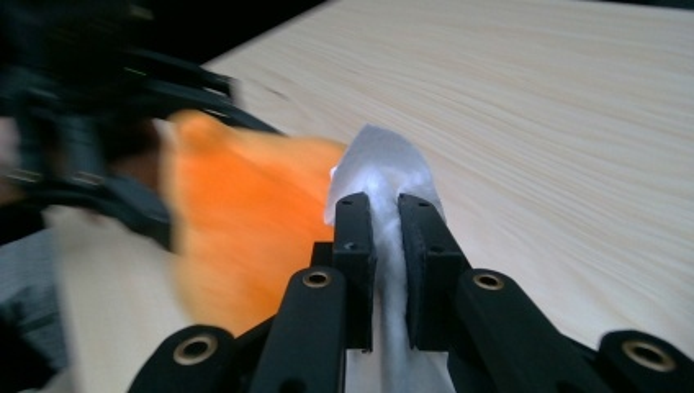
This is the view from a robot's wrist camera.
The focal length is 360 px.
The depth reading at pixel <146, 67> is 20.2cm.
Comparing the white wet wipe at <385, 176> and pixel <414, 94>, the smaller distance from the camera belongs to the white wet wipe at <385, 176>.
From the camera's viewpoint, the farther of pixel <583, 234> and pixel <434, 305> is pixel <583, 234>.
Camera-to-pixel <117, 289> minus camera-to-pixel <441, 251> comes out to 18.7cm.
